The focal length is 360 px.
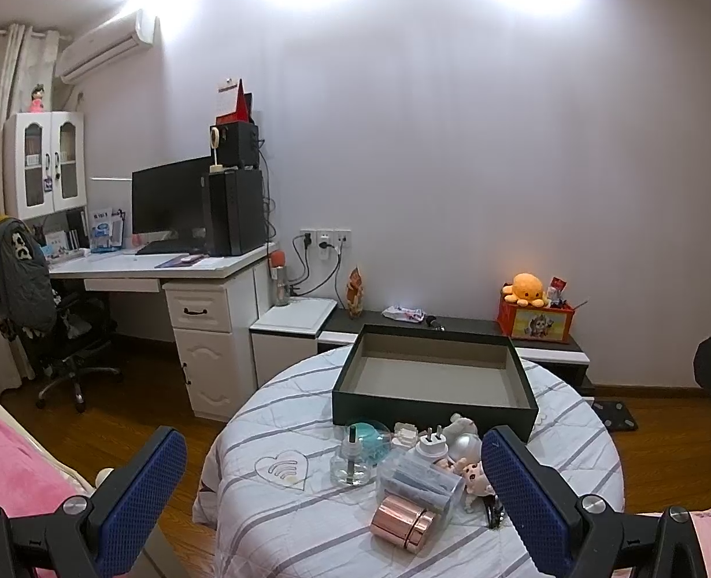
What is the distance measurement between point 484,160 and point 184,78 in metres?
1.637

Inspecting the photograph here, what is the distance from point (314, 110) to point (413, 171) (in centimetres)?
54.9

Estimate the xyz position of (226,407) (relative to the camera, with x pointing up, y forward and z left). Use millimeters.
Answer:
(-518, 1447, 570)

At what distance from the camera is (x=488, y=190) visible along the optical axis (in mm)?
1515

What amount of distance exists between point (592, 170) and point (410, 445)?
5.411 ft

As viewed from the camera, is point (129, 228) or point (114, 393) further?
point (129, 228)

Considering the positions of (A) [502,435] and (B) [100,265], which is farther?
(B) [100,265]

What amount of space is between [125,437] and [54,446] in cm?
40.6

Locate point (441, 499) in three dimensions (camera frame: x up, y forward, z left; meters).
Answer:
(-0.199, 0.294, -0.087)

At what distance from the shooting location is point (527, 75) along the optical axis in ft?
4.326

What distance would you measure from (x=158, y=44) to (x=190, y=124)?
2.191ft

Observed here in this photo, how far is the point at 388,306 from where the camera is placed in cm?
174.4

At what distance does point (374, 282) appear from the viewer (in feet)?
5.664

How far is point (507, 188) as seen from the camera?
149.4 cm

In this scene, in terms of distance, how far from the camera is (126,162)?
5.848 ft

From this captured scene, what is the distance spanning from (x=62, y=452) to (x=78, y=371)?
0.557 meters

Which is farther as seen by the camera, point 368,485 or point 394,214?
point 394,214

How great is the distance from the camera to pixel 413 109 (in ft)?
4.831

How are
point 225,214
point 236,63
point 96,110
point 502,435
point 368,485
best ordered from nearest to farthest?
point 502,435 → point 368,485 → point 225,214 → point 236,63 → point 96,110

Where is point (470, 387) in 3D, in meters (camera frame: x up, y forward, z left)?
(-0.160, 0.555, -0.194)

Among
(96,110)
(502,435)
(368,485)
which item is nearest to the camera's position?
(502,435)

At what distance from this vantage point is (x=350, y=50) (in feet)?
4.697

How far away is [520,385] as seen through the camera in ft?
1.628
